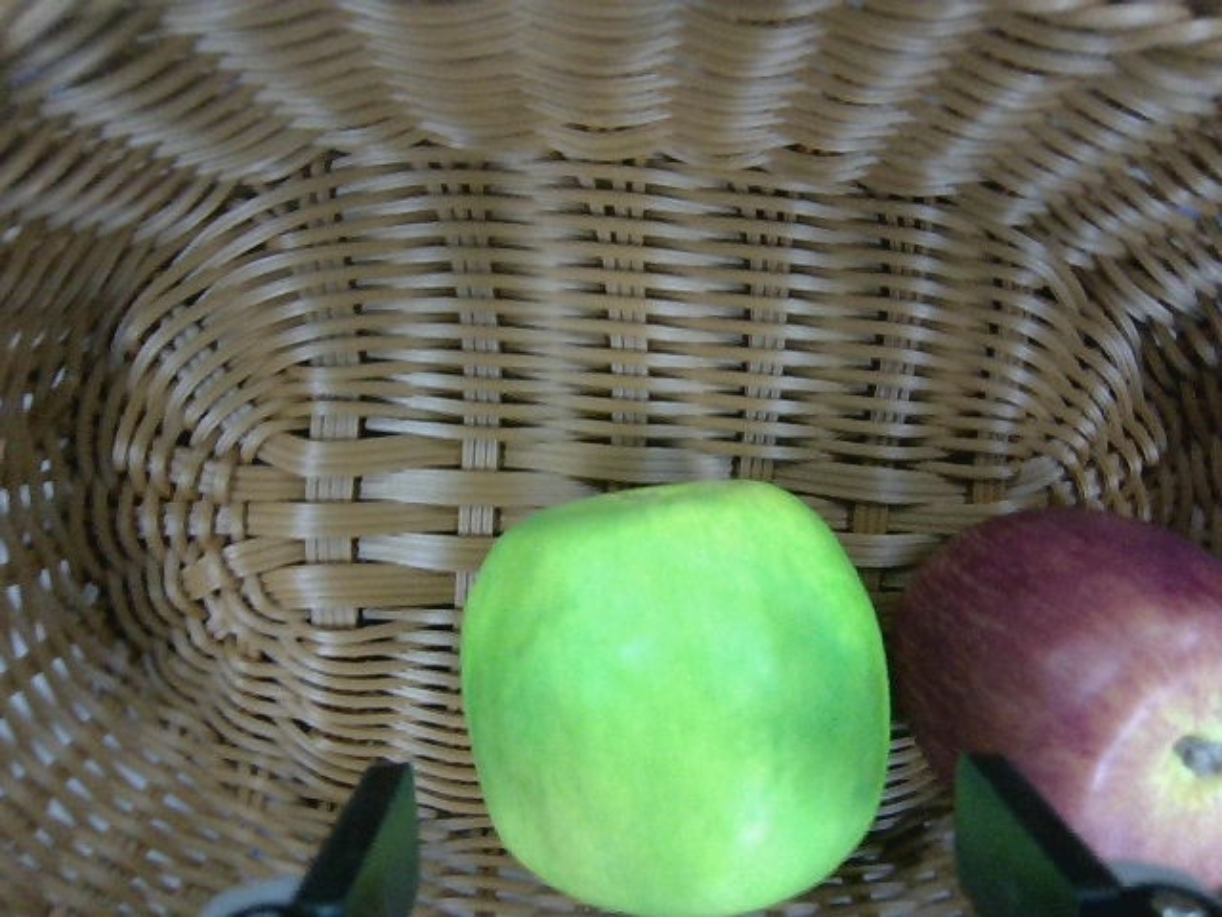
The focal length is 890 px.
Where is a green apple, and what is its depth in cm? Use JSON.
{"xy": [676, 702], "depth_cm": 14.7}
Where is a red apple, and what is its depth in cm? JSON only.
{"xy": [1058, 635], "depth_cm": 17.1}
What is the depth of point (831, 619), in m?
0.158
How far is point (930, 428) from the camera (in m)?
0.213
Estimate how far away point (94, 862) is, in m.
0.191
